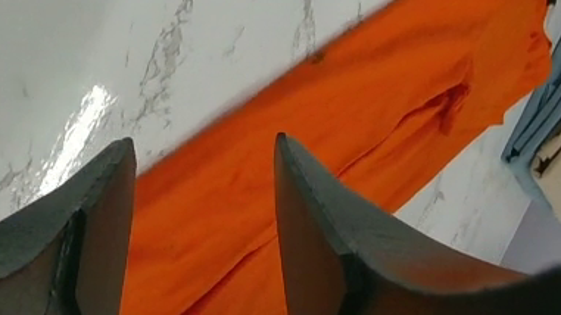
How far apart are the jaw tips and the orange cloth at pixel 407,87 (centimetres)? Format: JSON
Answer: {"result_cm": 32.2}
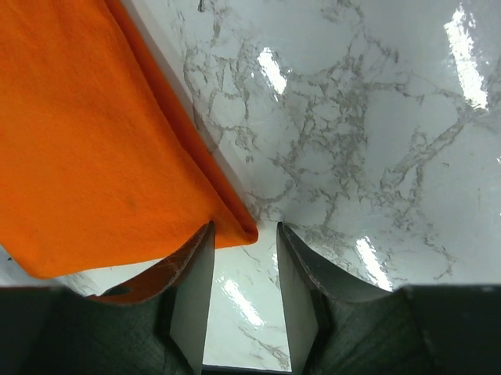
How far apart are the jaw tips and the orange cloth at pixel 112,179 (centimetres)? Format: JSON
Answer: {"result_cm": 7.2}
